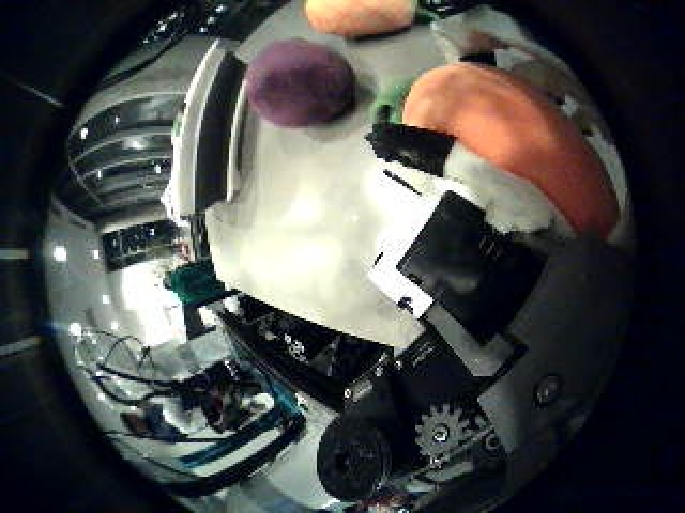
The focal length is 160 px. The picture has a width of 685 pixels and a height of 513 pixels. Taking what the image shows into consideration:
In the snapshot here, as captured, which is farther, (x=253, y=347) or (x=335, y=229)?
(x=253, y=347)

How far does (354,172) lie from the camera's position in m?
0.132

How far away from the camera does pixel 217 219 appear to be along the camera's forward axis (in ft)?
1.302

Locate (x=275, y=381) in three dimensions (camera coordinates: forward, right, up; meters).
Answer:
(0.241, -0.124, -0.246)

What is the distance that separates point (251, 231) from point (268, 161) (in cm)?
12.8

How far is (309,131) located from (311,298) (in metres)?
0.201

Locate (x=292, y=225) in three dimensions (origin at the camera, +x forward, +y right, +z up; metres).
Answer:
(0.194, -0.060, 0.035)

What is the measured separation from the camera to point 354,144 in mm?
126

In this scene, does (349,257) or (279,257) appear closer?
(349,257)

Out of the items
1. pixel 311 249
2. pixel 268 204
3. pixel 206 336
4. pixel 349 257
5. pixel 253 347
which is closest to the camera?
pixel 349 257

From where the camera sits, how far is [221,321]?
39.9cm

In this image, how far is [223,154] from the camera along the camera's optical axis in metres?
0.208

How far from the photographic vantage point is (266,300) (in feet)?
0.936

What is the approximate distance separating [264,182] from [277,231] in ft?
0.261

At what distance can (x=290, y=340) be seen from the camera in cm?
25.0

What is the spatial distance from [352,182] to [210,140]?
9.89 inches

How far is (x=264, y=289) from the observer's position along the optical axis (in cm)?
28.1

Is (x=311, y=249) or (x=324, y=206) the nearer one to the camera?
(x=324, y=206)

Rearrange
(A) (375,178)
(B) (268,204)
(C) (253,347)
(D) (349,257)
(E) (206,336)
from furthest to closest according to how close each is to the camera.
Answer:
(E) (206,336), (C) (253,347), (B) (268,204), (D) (349,257), (A) (375,178)

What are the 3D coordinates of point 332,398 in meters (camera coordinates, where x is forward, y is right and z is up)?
(0.168, -0.010, -0.197)

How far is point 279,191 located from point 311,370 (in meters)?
0.285

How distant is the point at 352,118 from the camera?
0.394 ft

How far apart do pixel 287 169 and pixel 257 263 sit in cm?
17.6
